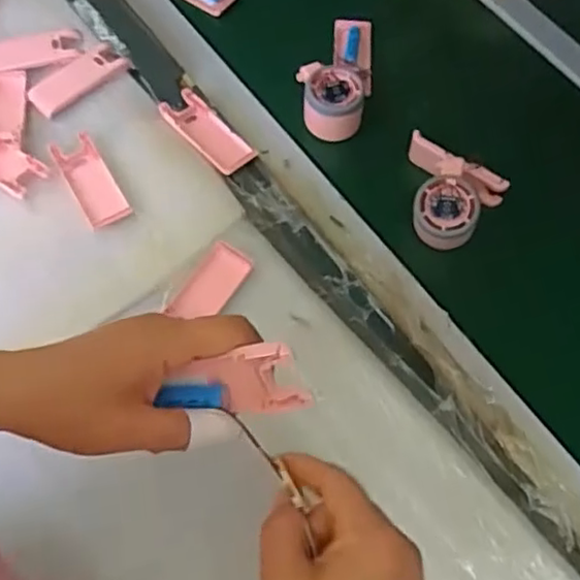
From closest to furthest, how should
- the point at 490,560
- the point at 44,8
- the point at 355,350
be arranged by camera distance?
the point at 490,560 → the point at 355,350 → the point at 44,8

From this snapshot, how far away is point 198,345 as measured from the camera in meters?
0.345

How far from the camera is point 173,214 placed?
2.008 feet

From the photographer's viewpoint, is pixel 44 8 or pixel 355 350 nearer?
pixel 355 350

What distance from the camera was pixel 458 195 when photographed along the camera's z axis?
1.921 ft

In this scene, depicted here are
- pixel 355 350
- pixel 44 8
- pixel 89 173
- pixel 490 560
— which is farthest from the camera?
pixel 44 8

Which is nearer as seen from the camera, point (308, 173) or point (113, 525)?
point (113, 525)

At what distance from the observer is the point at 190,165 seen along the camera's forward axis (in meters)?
0.633

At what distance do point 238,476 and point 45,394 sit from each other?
0.212 metres

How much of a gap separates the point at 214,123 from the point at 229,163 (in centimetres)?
5.6

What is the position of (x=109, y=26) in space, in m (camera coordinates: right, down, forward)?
(-0.190, -0.280, 0.717)

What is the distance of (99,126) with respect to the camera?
66.4 cm

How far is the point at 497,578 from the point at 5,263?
1.594 feet

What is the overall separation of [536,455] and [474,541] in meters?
0.092

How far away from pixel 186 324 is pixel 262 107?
16.36 inches

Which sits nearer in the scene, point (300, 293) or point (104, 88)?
point (300, 293)

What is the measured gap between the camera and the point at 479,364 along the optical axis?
568 millimetres

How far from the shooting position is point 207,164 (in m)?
0.631

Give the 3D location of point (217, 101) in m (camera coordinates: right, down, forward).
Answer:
(-0.077, -0.203, 0.723)

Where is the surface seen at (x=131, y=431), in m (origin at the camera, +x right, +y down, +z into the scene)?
(-0.076, 0.069, 0.339)

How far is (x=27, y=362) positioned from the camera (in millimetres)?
355

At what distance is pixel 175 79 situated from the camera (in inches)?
27.41

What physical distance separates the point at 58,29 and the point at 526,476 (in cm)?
62.8
